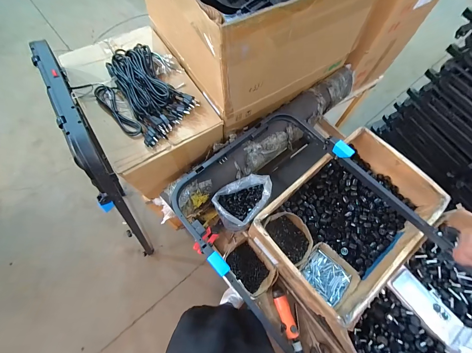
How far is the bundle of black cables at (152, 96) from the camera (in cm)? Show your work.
Opposite edges: (107, 62), (176, 124)
Physical span ≈ 29.2 cm
Span in pixels = √((176 - 107)² + (124 - 62)²) = 93 px
Focal length ≈ 220 px
Distance = focal length · physical span / span in pixels = 220 · 29.2 / 93 = 69.1 cm
